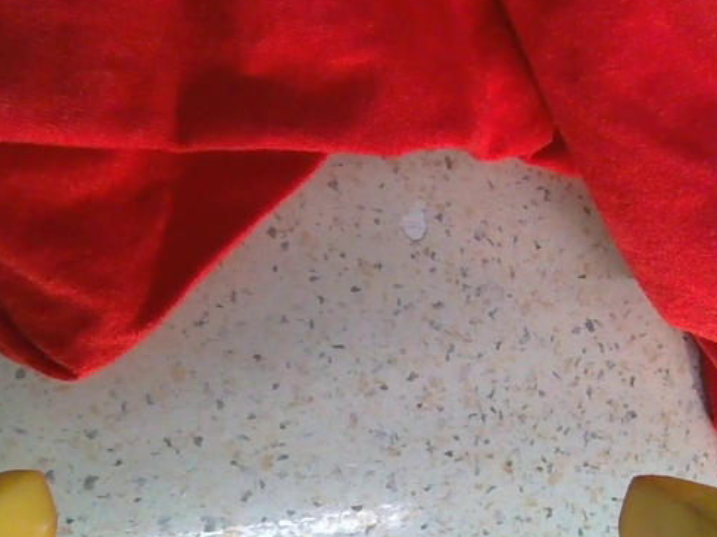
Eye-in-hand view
1. Work out how far the spot at pixel (x=488, y=528) is from the camera's viewpoint.
Estimated at 169 mm.
2. Camera distance of the spot at pixel (x=535, y=225)?
Its depth is about 173 mm.
3. Is the spot at pixel (x=211, y=425) more in the foreground than the spot at pixel (x=105, y=303)? Write 1 for yes and 0 for no.
0
4. What is the depth value of the spot at pixel (x=349, y=458)?
147 mm.
5. how far is it the spot at pixel (x=535, y=225) to the spot at pixel (x=105, y=303)
Just about 121 mm.
6. What's the distance from my viewpoint to the spot at pixel (x=446, y=325)?
About 159 mm.
